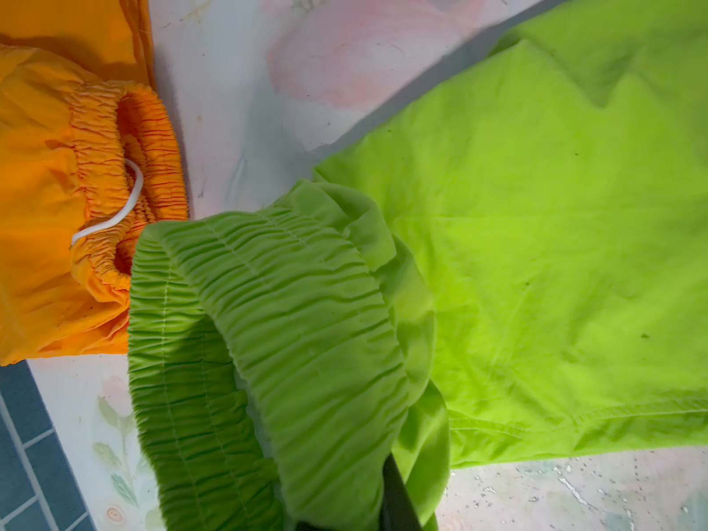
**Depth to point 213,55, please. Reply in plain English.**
Point 213,55 lies at roughly 0.256 meters from the camera.

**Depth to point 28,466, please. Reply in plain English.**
Point 28,466 lies at roughly 0.367 meters from the camera.

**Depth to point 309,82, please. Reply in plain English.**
Point 309,82 lies at roughly 0.246 meters from the camera.

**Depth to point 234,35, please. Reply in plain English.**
Point 234,35 lies at roughly 0.251 meters from the camera.

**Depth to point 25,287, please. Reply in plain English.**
Point 25,287 lies at roughly 0.267 meters from the camera.

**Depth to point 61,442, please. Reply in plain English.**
Point 61,442 lies at roughly 0.379 meters from the camera.

